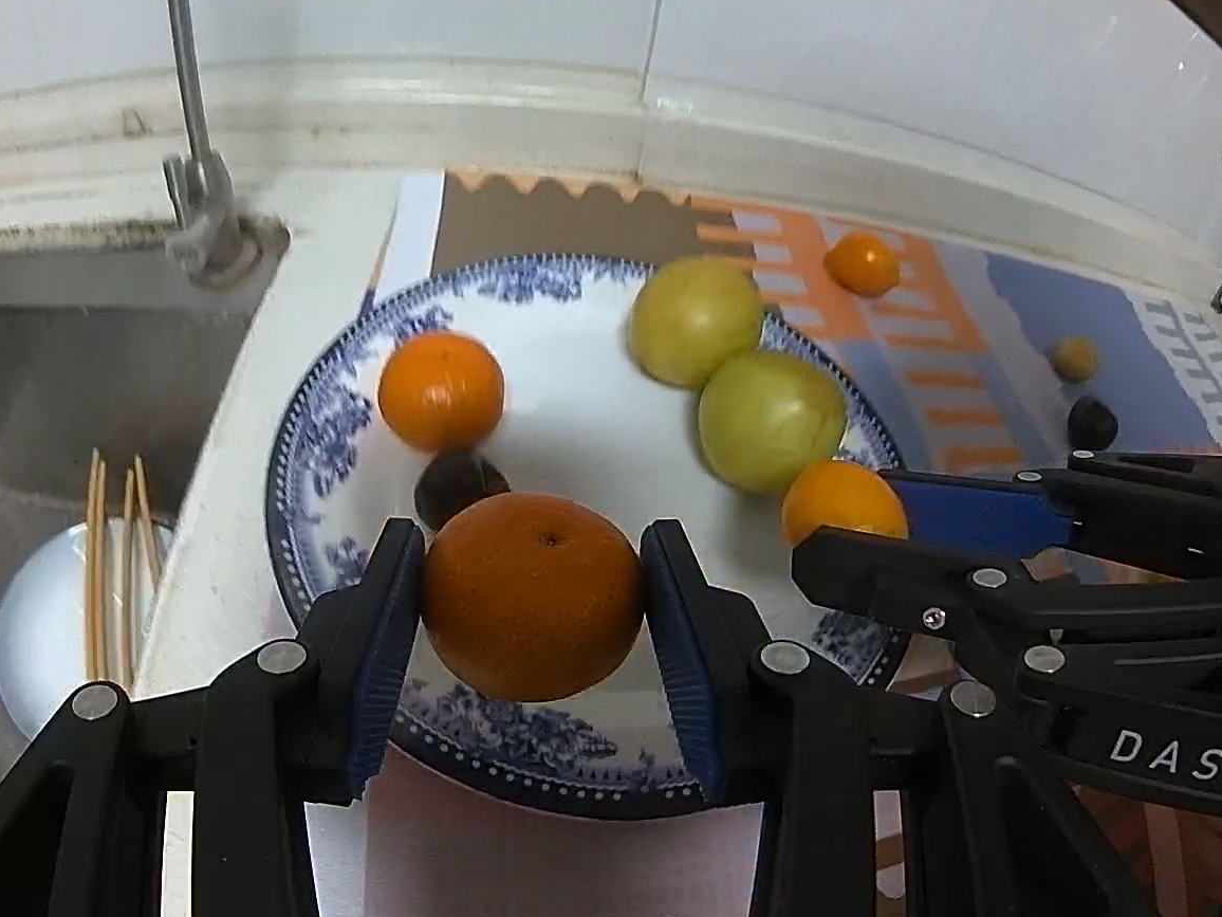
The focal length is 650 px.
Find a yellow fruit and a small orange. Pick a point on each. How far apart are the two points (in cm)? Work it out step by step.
Yellow fruit: at (700, 308), depth ≈ 21.9 cm
Small orange: at (442, 384), depth ≈ 19.6 cm
Gap across the image ≈ 8.9 cm
Depth gap = 21.9 - 19.6 = 2.3 cm
Total distance = sqrt(gap across the image^2 + depth gap^2) = sqrt(8.9^2 + 2.3^2) = 9.2 cm
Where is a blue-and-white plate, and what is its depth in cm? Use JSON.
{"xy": [589, 427], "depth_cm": 22.7}
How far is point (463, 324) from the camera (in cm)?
25.1
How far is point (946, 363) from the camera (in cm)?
28.0
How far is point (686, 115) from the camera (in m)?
0.344
